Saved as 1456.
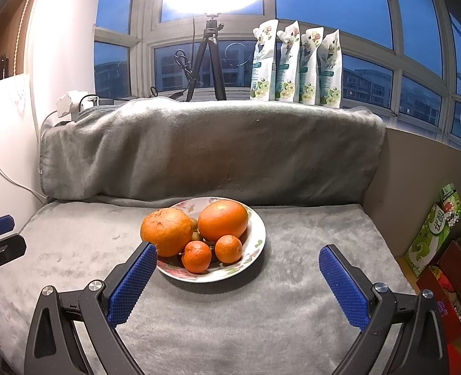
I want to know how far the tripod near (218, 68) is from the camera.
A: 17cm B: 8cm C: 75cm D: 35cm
D
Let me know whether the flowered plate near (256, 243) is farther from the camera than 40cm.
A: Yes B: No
B
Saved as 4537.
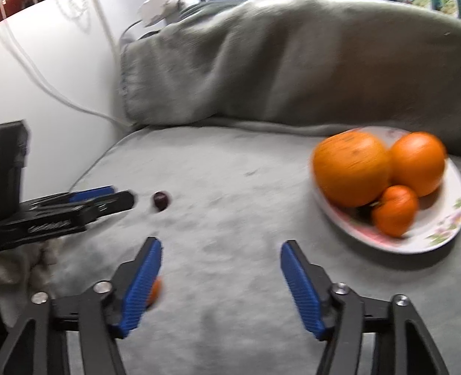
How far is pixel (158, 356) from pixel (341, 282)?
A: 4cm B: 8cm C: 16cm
C
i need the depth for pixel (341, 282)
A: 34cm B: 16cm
B
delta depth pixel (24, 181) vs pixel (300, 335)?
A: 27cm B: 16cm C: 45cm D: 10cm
B
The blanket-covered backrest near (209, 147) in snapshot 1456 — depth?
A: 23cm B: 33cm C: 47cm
B
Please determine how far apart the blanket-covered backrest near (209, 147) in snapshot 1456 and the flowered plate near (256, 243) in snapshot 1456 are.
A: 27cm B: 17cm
B
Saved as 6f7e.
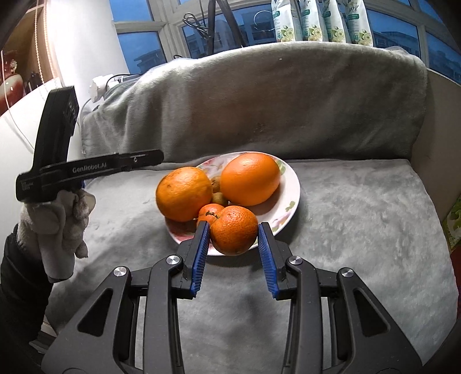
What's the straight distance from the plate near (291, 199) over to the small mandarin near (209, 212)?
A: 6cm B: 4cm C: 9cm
C
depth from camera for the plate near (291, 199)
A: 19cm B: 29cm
A
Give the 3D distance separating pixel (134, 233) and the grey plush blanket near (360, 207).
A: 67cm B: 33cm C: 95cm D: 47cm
B
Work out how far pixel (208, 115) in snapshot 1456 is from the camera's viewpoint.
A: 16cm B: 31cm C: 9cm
B
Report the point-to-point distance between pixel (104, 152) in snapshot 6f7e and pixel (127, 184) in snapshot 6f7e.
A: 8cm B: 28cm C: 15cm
C
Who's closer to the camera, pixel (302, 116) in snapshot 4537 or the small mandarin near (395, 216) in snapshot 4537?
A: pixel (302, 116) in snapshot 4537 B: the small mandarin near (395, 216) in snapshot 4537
B
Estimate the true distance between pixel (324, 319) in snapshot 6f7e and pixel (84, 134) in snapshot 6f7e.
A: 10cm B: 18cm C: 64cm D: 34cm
C
